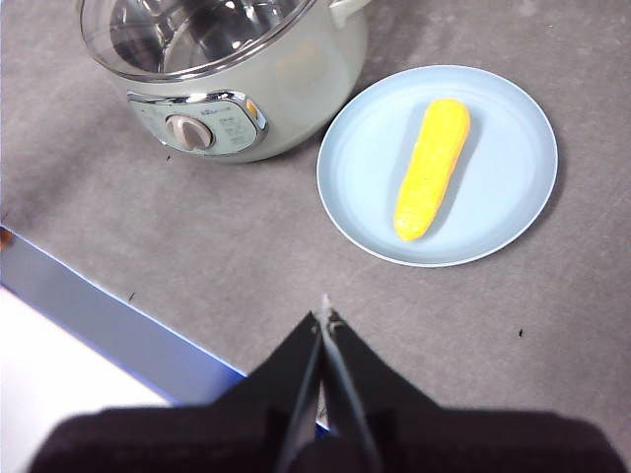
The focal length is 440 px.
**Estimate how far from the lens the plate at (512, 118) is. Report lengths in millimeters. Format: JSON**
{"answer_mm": 396}

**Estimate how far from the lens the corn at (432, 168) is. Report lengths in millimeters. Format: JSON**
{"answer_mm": 363}

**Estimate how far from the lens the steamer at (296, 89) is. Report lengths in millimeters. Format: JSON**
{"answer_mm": 376}

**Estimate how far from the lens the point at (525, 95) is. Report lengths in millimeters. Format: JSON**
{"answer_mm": 384}

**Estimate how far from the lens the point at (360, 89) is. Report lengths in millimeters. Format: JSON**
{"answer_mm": 464}

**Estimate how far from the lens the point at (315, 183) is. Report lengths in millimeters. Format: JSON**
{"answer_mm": 432}

